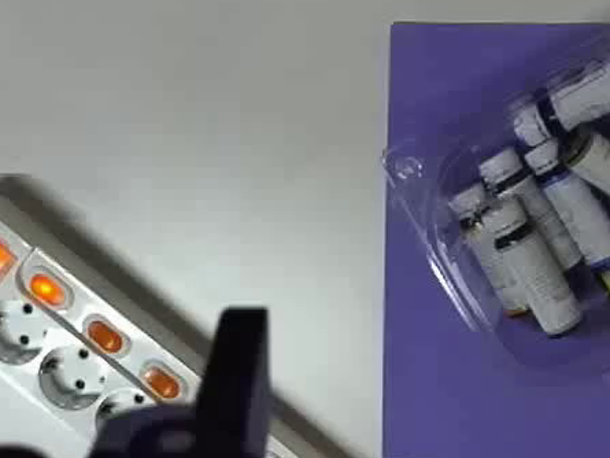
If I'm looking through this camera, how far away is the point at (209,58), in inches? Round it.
23 inches

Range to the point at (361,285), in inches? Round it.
23 inches

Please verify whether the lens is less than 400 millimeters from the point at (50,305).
No

